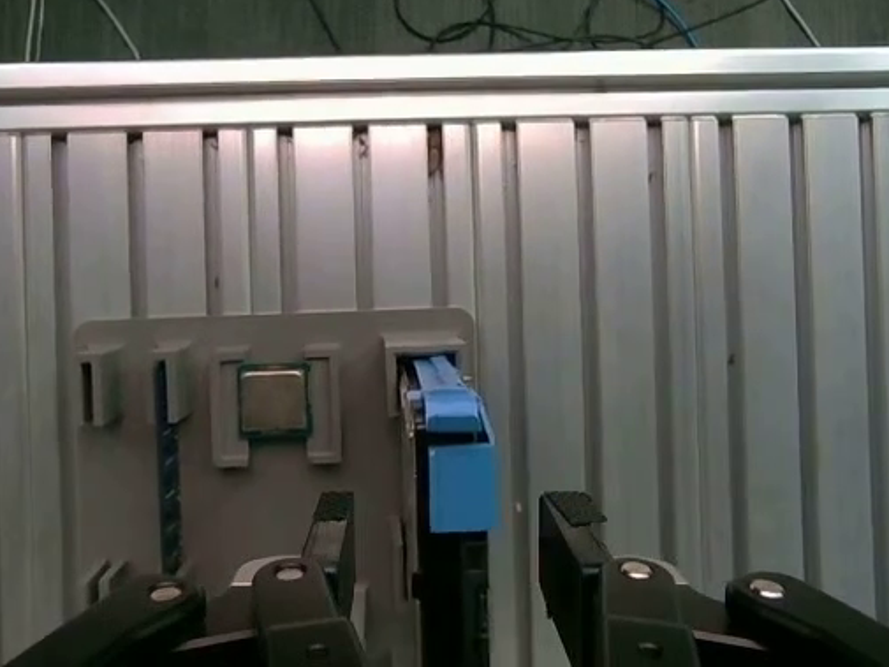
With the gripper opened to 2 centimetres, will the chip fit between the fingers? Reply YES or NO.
NO
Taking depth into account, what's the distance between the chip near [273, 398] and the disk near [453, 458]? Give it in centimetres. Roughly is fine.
16
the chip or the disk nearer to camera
disk
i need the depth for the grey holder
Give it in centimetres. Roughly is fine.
36
